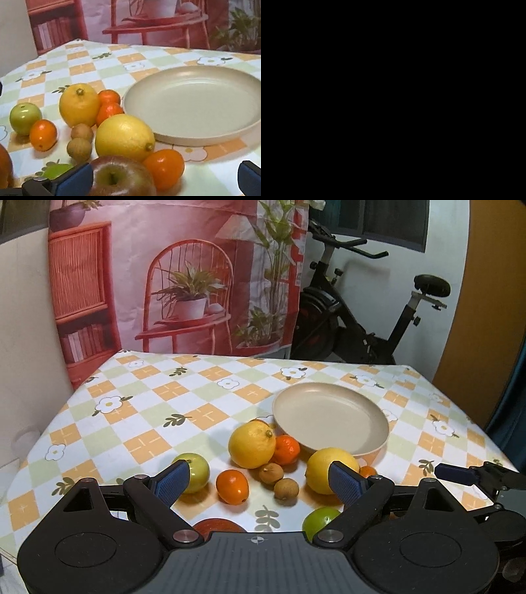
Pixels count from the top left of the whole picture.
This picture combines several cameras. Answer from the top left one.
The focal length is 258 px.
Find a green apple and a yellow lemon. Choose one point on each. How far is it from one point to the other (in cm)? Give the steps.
Green apple: pixel (25, 118), depth ~ 30.7 cm
Yellow lemon: pixel (124, 137), depth ~ 23.3 cm
Offset across the image ~ 15.0 cm
Depth offset = 30.7 - 23.3 = 7.4 cm
Total distance = sqrt(offset across the image**2 + depth offset**2) = sqrt(15.0**2 + 7.4**2) = 16.7 cm
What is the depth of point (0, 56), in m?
1.150
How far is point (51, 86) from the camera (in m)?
0.467
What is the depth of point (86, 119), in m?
0.306
